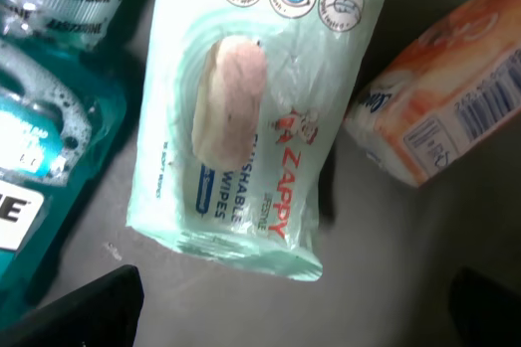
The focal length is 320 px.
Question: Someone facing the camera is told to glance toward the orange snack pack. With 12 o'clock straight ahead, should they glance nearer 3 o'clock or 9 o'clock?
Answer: 9 o'clock

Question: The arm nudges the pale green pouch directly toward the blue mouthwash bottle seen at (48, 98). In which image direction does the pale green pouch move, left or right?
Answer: left

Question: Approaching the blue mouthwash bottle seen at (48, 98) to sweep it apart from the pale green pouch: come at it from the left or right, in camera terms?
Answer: right

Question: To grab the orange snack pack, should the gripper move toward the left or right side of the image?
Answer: right

